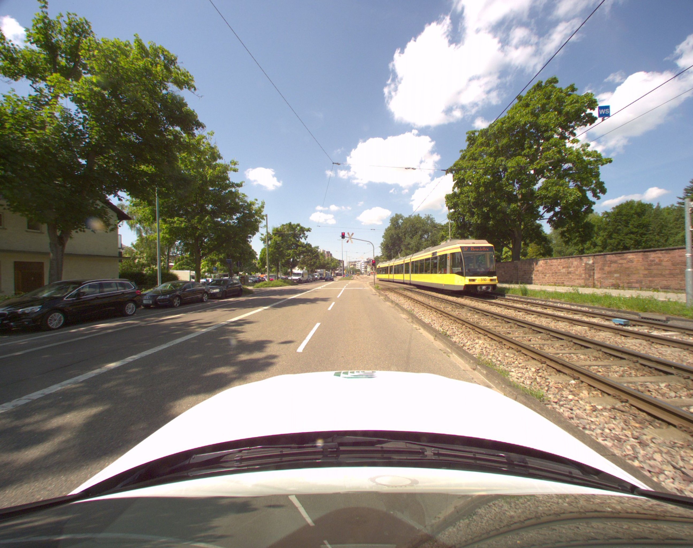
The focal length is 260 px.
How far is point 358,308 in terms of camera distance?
11535 millimetres

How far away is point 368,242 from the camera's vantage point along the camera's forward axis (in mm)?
31109

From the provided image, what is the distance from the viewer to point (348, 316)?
938 centimetres

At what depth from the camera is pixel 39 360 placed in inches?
197

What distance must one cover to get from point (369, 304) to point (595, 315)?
8.38 metres

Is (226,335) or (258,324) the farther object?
(258,324)

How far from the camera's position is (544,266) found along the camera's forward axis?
65.1ft

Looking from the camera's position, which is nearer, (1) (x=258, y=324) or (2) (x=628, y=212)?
(1) (x=258, y=324)

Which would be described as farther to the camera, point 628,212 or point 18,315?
point 628,212

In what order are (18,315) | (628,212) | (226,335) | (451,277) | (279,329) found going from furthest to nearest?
1. (628,212)
2. (451,277)
3. (18,315)
4. (279,329)
5. (226,335)

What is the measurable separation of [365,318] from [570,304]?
27.6ft

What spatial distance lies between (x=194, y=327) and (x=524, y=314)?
36.2ft

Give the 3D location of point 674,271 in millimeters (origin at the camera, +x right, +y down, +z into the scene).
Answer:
(14664, -43, 11781)

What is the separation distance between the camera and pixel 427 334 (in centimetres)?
656

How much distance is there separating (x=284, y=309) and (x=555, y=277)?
19.3m

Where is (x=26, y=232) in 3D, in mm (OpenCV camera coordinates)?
(-19756, -2398, 15791)

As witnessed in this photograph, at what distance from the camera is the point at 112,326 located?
8842mm

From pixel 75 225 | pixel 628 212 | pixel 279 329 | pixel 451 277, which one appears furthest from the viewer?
pixel 628 212

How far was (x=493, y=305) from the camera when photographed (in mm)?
11789

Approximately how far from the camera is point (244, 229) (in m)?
21.4

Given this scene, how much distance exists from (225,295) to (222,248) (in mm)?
4964

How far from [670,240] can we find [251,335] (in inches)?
3234

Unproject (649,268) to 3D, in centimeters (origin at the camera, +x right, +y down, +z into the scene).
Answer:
(1466, -21, 1277)
